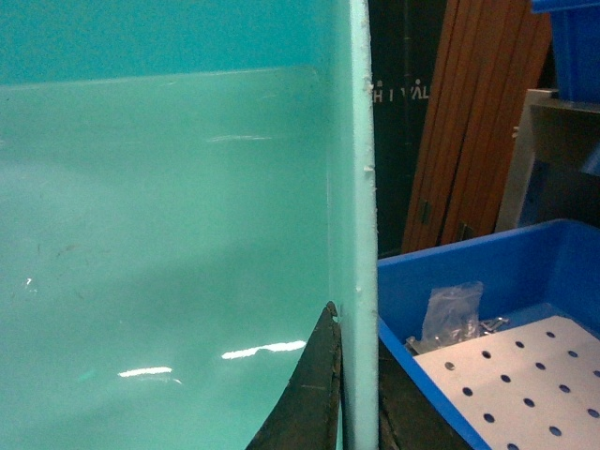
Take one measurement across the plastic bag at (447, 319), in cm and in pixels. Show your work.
Real size ≈ 8.8 cm
Opposite edges: (442, 288), (452, 343)
Size in the image = √((452 - 442)² + (343 - 288)²) = 56 px
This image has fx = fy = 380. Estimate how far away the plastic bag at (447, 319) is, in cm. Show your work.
Distance = focal length · real size / size in the image = 380 · 8.8 / 56 = 59.7 cm
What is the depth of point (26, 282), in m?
0.174
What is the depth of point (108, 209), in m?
0.176
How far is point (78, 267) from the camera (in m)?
0.174
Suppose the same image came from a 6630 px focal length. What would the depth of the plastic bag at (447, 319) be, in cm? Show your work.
Distance = focal length · real size / size in the image = 6630 · 8.8 / 56 = 1041.9 cm
